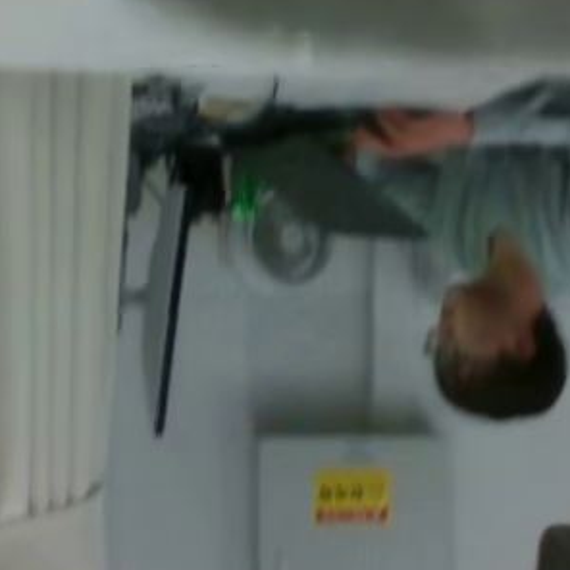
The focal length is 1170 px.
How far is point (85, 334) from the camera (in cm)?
87.2
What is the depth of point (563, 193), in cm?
208.3
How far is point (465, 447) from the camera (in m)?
3.61
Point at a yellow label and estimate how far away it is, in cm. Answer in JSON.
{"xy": [351, 495], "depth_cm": 360.4}
